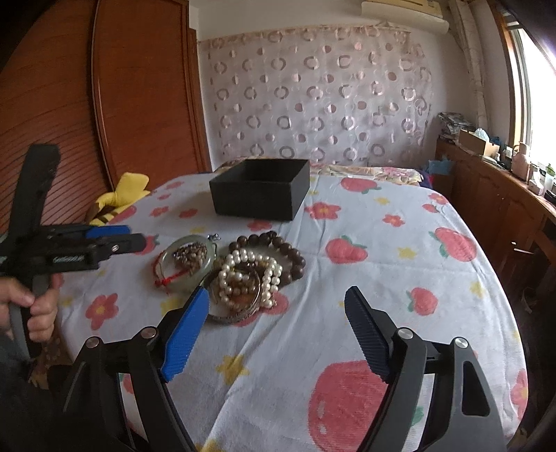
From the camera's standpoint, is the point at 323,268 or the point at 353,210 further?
the point at 353,210

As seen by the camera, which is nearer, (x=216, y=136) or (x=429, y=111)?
(x=429, y=111)

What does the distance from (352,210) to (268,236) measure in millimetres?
146

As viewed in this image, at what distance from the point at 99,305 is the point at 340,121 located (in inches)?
84.85

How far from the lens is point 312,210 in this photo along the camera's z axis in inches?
12.54

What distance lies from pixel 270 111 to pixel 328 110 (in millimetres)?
580

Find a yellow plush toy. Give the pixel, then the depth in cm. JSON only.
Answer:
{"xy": [122, 195], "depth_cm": 61.7}

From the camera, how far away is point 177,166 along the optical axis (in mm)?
1160

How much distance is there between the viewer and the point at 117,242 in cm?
15.4

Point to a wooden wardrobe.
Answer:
(104, 104)

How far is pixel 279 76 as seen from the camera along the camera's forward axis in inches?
65.72

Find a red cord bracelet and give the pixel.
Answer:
(166, 280)

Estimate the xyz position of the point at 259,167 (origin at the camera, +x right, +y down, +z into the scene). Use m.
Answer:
(-0.033, -0.125, 0.386)

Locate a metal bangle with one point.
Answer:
(229, 317)

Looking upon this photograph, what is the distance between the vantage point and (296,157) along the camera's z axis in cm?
211.8

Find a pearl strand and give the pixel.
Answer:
(243, 268)

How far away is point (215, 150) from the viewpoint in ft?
7.468

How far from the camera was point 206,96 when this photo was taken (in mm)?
1913

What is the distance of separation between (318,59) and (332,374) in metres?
2.231

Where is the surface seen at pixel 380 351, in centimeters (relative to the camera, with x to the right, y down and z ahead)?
(3.9, 4.4, 6.5)

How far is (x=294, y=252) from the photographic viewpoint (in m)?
0.224

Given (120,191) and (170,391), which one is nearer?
(170,391)

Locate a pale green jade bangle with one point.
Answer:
(174,245)
